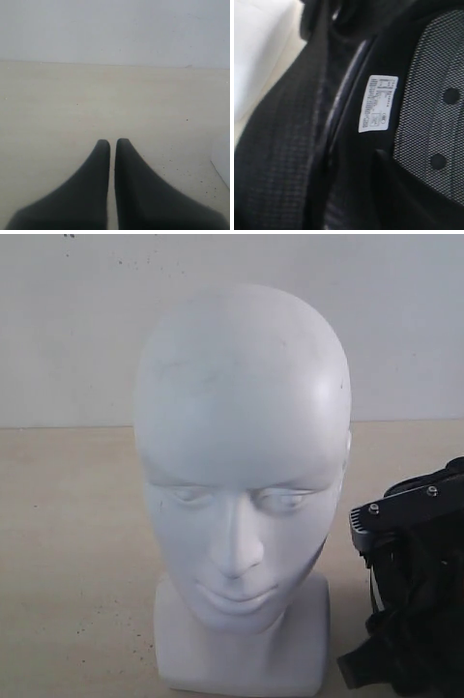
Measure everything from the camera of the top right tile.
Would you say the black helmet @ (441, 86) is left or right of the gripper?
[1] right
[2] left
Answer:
1
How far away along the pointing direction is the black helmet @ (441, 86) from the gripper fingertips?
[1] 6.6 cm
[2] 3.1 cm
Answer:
1
